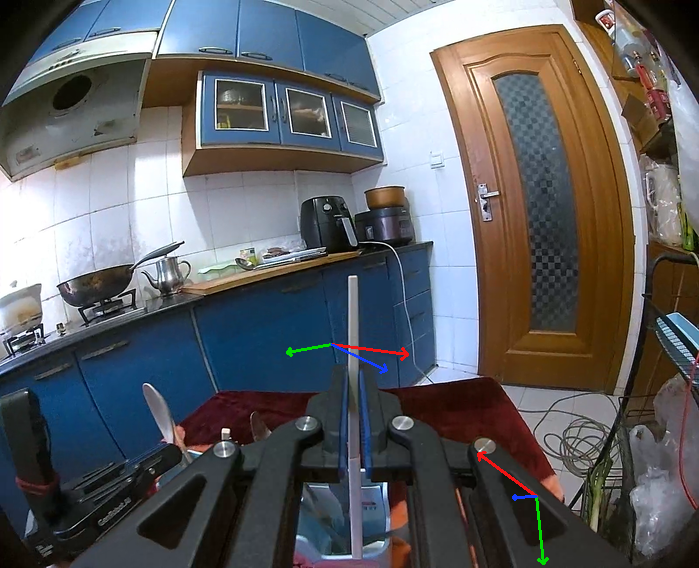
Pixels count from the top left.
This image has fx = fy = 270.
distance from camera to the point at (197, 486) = 5.0 cm
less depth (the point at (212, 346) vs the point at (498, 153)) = the point at (212, 346)
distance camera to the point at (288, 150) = 103.4 cm
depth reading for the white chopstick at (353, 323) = 14.5 cm
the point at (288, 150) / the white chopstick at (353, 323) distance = 116.2 cm
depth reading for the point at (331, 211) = 118.8 cm
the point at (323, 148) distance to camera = 113.9 cm
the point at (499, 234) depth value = 108.2 cm
